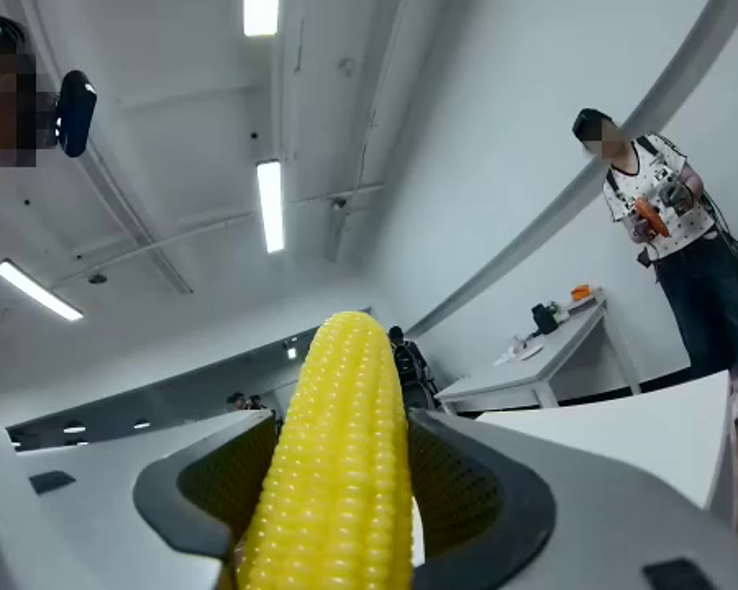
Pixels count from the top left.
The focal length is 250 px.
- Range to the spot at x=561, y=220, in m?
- 1.519 m
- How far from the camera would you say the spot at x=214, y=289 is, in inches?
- 136.3 in
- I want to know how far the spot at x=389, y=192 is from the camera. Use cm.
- 292.2 cm
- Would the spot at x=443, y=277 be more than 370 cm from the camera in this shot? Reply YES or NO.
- NO
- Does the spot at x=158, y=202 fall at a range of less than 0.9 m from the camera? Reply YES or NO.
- NO
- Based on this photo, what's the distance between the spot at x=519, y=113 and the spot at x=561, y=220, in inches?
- 31.1 in
